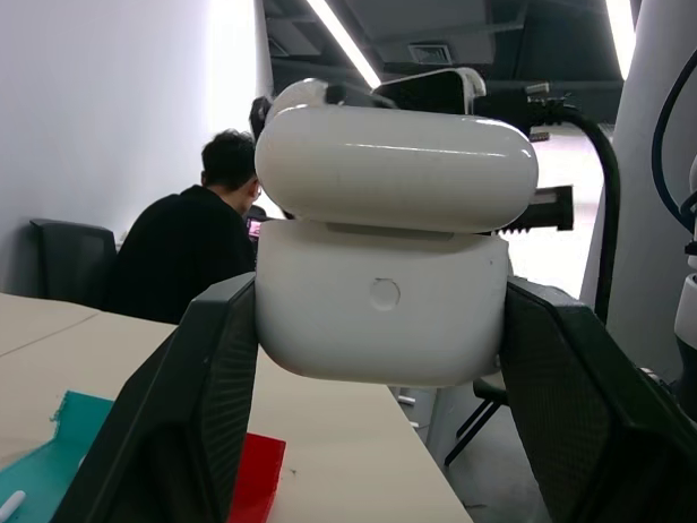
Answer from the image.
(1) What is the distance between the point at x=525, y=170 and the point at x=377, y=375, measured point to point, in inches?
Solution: 1.9 in
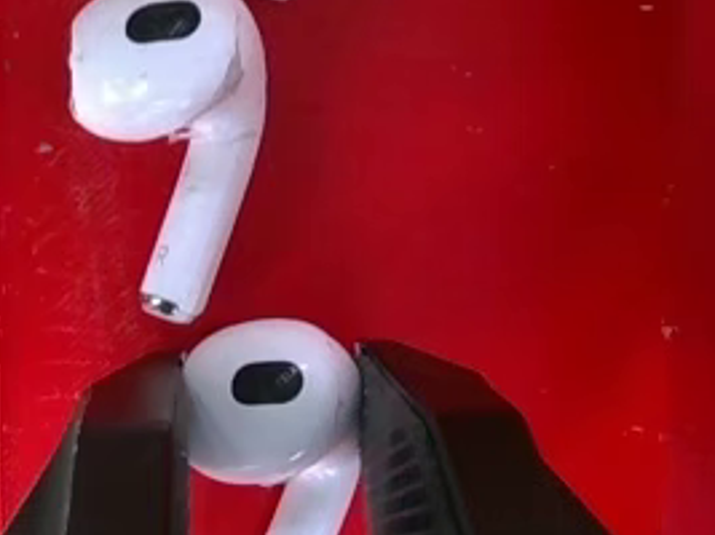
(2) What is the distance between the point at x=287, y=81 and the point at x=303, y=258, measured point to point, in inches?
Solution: 0.8 in
